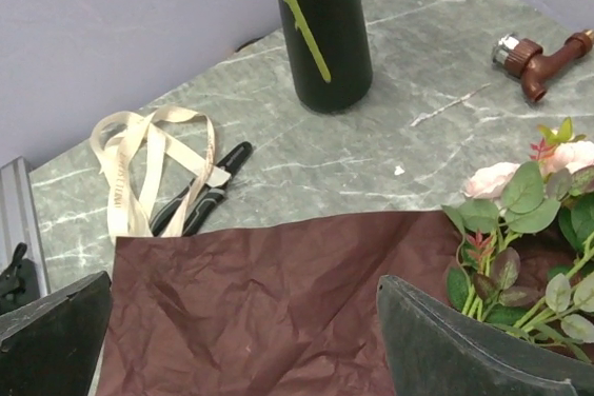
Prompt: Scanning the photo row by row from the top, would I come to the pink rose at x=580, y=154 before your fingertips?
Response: Yes.

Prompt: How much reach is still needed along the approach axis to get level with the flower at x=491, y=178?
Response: 222 mm.

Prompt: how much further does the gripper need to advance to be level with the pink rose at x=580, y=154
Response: 225 mm.

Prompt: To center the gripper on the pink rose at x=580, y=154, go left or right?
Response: Right.

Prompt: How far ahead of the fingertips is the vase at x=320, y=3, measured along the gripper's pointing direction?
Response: 384 mm.

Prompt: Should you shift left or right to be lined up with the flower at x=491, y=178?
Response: Right.

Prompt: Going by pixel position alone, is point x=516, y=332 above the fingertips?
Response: No.

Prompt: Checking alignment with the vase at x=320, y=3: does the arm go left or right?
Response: Right.

